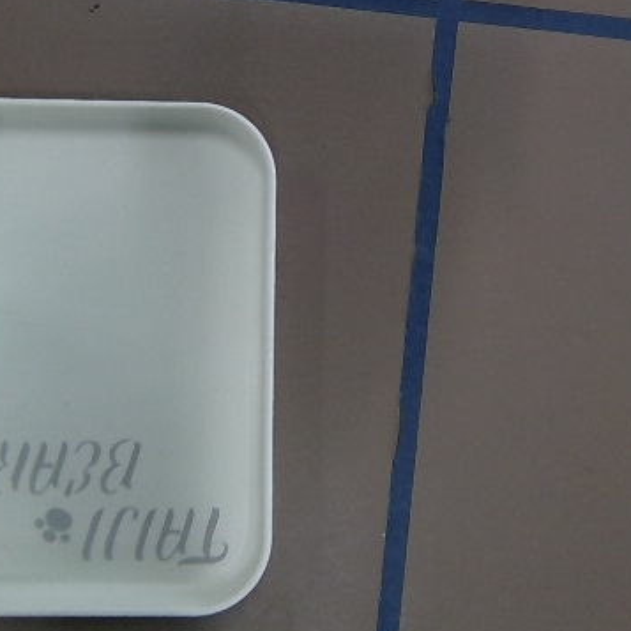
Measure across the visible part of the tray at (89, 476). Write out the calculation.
Real size: about 22.3 cm
Edges: (12, 99), (12, 614)
Apparent size = 614 - 99 = 515 px
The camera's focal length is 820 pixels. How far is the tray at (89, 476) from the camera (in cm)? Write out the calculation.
Depth = focal length * real size / apparent size = 820 * 22.3 / 515 = 35.5 cm
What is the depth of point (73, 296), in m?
0.360
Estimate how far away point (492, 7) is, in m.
0.374
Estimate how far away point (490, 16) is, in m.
0.374
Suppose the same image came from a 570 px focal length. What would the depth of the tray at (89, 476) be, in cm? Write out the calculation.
Depth = focal length * real size / apparent size = 570 * 22.3 / 515 = 24.7 cm
